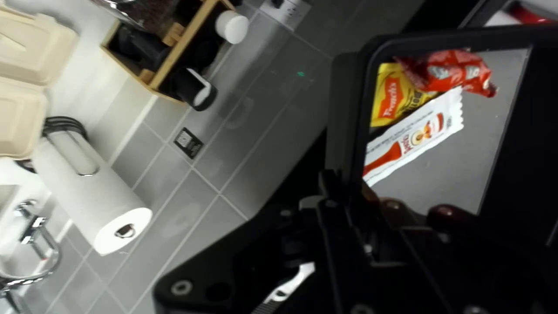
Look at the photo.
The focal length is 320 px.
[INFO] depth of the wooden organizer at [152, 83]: 27 in.
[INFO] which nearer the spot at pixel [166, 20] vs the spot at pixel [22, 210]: The spot at pixel [166, 20].
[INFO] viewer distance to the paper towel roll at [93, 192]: 26 in.
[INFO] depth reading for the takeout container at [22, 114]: 26 in.
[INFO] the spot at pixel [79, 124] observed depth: 32 in.
